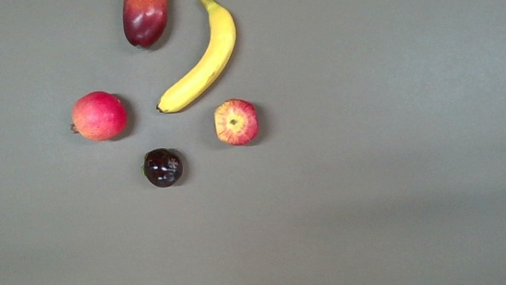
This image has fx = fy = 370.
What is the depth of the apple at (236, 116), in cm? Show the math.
True size ≈ 6.5 cm
Opposite edges: (236, 99), (236, 144)
Apparent size = 144 - 99 = 45 px
Depth = focal length * true size / apparent size = 370 * 6.5 / 45 = 53.4 cm
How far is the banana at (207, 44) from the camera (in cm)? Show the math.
True size ≈ 16.6 cm
Opposite edges: (182, 109), (223, 6)
Apparent size = sqrt((223 - 182)^2 + (109 - 6)^2) = 111 px
Depth = focal length * true size / apparent size = 370 * 16.6 / 111 = 55.3 cm
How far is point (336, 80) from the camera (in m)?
0.58
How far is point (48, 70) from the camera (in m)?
0.61
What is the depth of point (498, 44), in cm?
56.0
